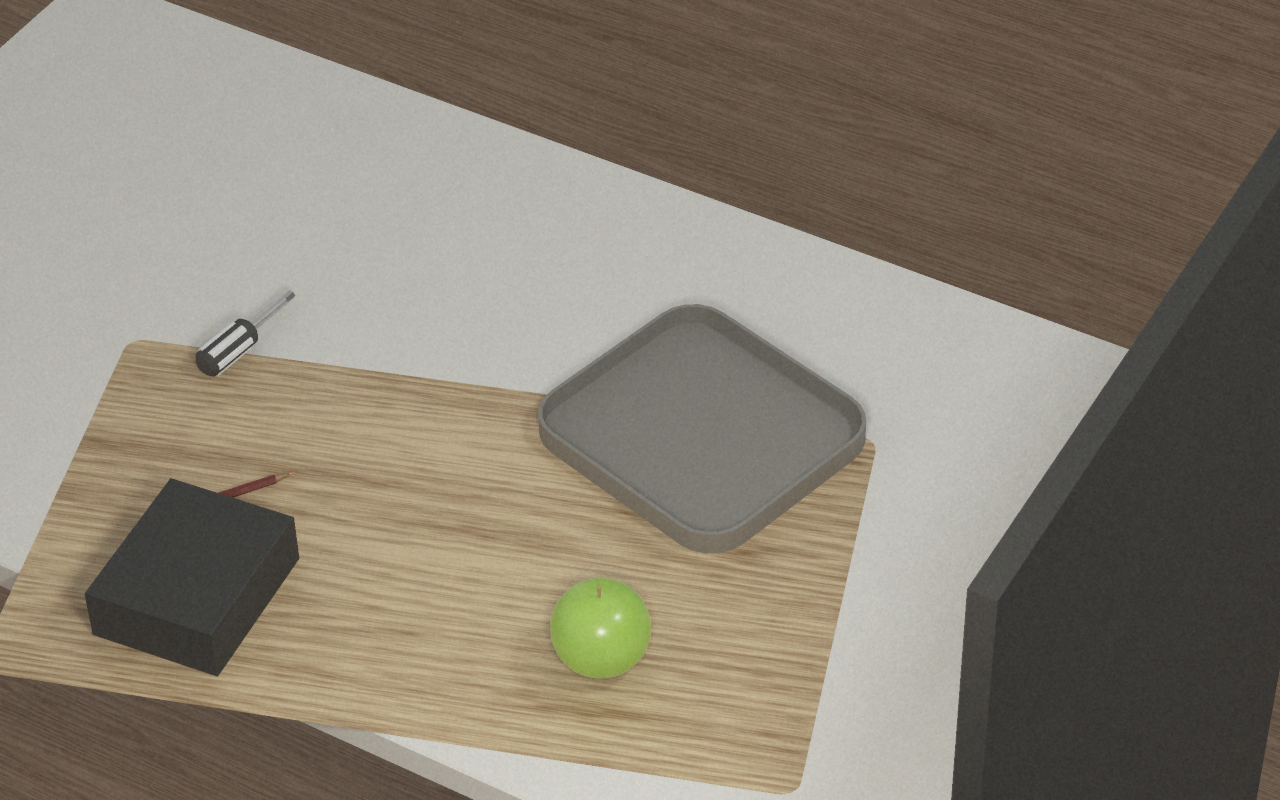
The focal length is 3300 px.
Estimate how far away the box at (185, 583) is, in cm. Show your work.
Real span ≈ 13.9 cm
Opposite edges: (140, 650), (243, 501)
Span in pixels = √((243 - 140)² + (650 - 501)²) = 181 px
Depth = focal length × real span / span in pixels = 3300 × 13.9 / 181 = 253.4 cm
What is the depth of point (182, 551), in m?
2.48
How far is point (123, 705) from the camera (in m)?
3.30
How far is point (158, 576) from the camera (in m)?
2.46
